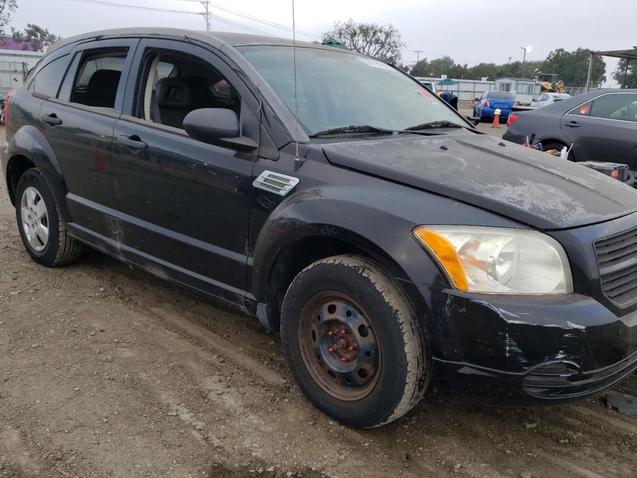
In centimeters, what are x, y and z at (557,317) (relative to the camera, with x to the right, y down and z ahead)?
(86, 28, 200)

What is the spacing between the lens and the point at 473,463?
237 centimetres

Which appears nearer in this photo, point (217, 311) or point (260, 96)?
point (260, 96)

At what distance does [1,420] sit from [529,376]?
2.30 metres

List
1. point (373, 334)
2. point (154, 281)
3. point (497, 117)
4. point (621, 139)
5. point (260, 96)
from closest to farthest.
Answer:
point (373, 334) < point (260, 96) < point (154, 281) < point (621, 139) < point (497, 117)

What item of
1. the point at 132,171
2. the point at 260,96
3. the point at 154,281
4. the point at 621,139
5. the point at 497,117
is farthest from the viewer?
the point at 497,117

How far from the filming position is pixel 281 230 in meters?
2.60

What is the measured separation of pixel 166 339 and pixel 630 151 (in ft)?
22.1

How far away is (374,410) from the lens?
2350mm

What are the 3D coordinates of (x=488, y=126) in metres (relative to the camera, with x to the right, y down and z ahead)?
(6.76, -4.46, 22.26)

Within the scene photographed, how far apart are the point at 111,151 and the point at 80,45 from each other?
1171 mm

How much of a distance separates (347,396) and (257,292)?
70 cm

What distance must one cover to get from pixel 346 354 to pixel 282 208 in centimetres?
73

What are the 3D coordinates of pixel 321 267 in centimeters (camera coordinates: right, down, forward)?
(1, 12, 244)

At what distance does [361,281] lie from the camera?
228 centimetres

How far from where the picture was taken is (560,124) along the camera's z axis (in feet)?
26.0

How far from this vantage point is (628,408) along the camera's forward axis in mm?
2732

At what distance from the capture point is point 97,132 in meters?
3.63

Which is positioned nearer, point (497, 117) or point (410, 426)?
point (410, 426)

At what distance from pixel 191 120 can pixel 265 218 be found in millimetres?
606

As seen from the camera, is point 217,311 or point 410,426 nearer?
point 410,426

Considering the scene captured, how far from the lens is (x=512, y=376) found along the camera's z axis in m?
2.07

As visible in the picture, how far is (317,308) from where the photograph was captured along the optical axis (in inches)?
99.7
